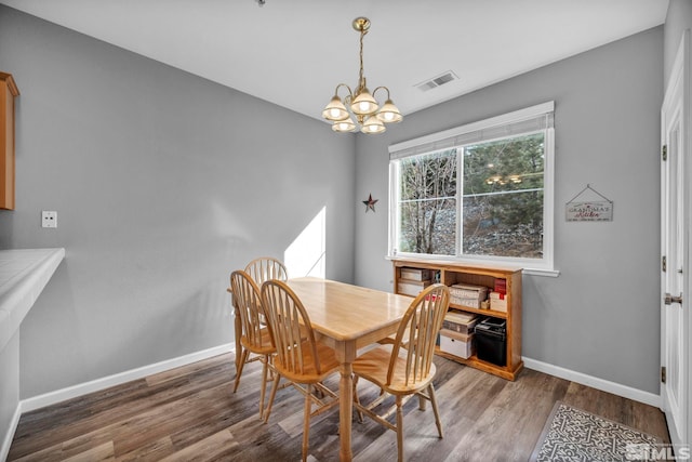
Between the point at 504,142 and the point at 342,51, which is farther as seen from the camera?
the point at 504,142

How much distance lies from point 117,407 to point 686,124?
3.66 m

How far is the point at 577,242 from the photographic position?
93.5 inches

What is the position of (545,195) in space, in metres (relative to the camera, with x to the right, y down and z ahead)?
(1.75, -0.31, 2.55)

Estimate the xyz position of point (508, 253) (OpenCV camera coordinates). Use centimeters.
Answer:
(158, 22, 281)

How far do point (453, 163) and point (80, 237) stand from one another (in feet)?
11.4

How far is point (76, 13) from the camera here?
6.55 ft

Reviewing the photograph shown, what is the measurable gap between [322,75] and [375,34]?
728mm

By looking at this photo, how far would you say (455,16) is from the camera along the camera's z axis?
1967 millimetres

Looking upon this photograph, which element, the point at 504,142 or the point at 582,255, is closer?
the point at 582,255

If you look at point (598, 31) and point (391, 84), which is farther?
point (391, 84)

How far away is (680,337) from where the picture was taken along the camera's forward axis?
1.49 meters

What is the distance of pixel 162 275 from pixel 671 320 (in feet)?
12.1

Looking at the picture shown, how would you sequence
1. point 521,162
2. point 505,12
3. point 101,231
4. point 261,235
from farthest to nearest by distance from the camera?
point 261,235, point 521,162, point 101,231, point 505,12

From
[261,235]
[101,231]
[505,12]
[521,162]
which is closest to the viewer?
[505,12]

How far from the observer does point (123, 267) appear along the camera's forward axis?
2.37 metres

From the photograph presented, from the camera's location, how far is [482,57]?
7.95 feet

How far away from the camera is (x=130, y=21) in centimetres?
206

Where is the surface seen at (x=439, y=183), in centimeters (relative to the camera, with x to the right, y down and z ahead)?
(110, -56, 341)

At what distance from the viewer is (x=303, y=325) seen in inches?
66.8

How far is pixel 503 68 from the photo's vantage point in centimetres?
259

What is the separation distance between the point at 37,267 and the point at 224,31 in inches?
75.3

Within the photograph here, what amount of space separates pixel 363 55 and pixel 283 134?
1.37 metres
